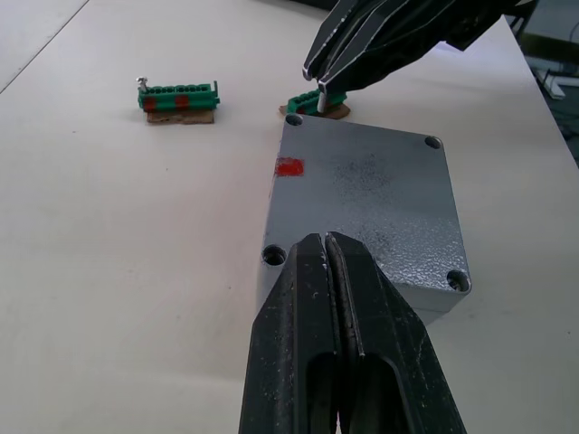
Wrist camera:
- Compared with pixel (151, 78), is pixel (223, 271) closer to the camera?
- yes
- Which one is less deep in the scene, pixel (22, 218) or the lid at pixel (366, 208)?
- the lid at pixel (366, 208)
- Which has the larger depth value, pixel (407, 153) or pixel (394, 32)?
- pixel (407, 153)
